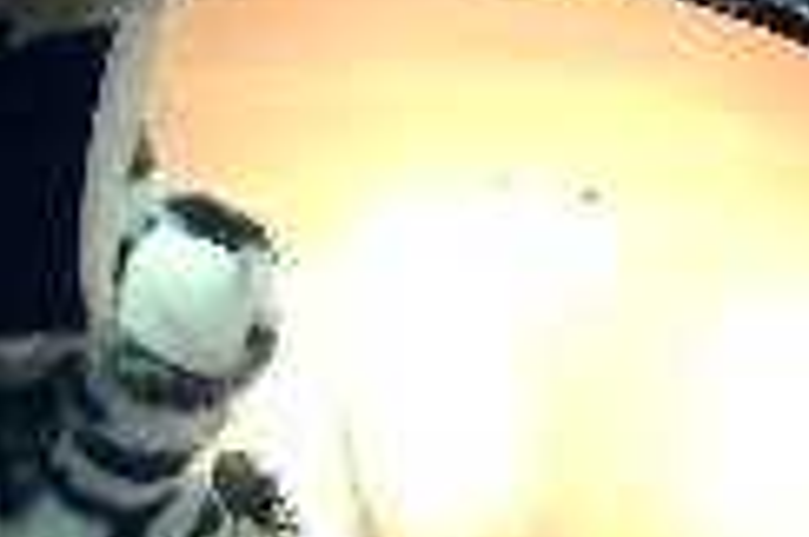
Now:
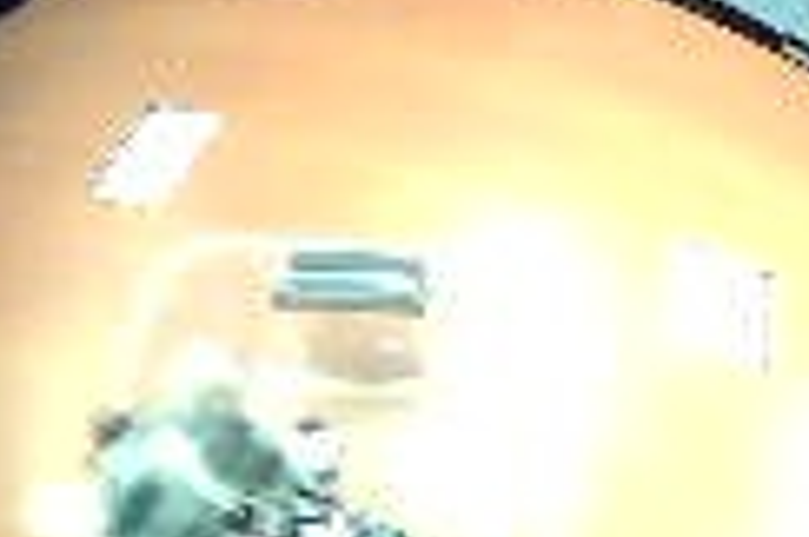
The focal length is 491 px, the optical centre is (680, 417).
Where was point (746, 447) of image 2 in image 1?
[595, 375]
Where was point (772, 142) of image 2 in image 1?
[590, 65]
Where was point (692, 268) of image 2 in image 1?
[511, 210]
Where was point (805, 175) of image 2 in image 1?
[631, 89]
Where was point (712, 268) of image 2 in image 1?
[533, 205]
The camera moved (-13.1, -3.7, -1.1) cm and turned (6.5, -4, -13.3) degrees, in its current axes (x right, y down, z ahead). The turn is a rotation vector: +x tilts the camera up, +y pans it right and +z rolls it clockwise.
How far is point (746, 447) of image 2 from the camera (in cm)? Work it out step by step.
Match in image 1: (595, 375)
Lens distortion: small
With the camera's turn undone = (595, 375) rotated by (-6.5, 4, 13.3) degrees = (635, 416)
Parallax in x = 635 - 746 = -111 px
Pixels from centre = 635 - 680 = -45 px
Depth = (focal length * move right - pixels from centre * move ahead) / parallax = (491 * (-13.1) - (-45) * (-1.1)) / (-111) = (-6432.1 - 49.5) / (-111) = -6481.6 / (-111) = 58.4 cm
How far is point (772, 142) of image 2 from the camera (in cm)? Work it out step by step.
Match in image 1: (590, 65)
Lens distortion: too large to triangulate
Depth ~ 79.1 cm
